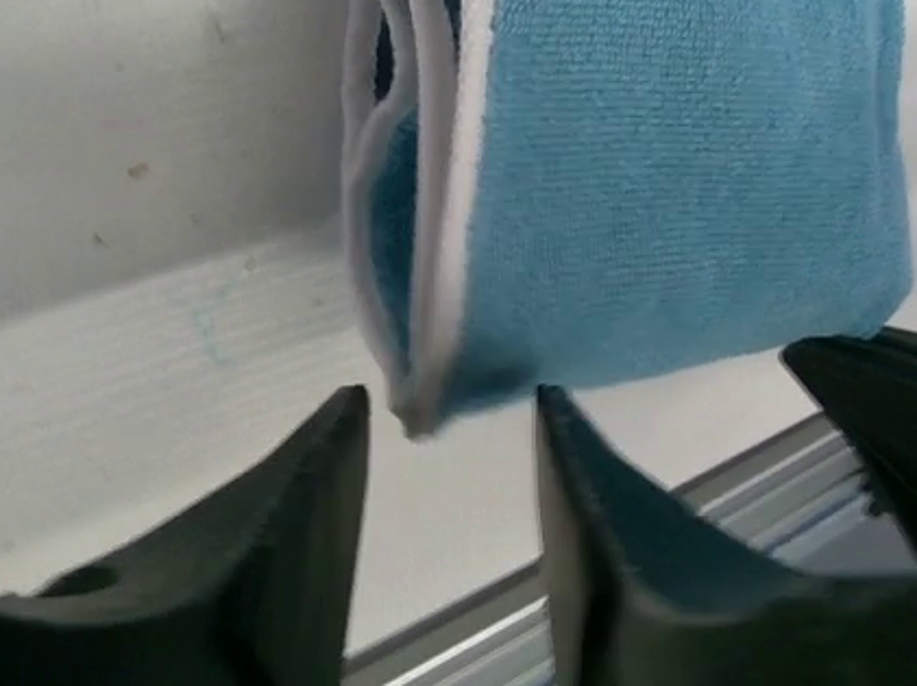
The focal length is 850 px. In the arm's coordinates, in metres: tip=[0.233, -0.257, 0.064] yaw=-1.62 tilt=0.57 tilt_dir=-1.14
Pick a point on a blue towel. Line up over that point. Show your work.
Blue towel: pixel (624, 49)
Spot straight below the gripper: (453, 393)
Gap right in the picture: about 0.033 m
Gap up in the picture: about 0.056 m
Picture right, in the arm's axes = (cos(yaw), sin(yaw)) = (cos(-1.62), sin(-1.62)) = (-0.049, -0.999)
Picture up, in the arm's axes = (-sin(yaw), cos(yaw)) = (0.999, -0.049)
Move = gap right * picture right + gap up * picture up = 0.033 * (-0.049, -0.999) + 0.056 * (0.999, -0.049) = (0.054, -0.036) m
New position = tip + move = (0.233, -0.257) + (0.054, -0.036) = (0.287, -0.293) m
Distance to move = sqrt(0.054^2 + (-0.036)^2) = 0.065 m
Lined up before moving (within 0.02 m)? 0.065 >= 0.02, so no
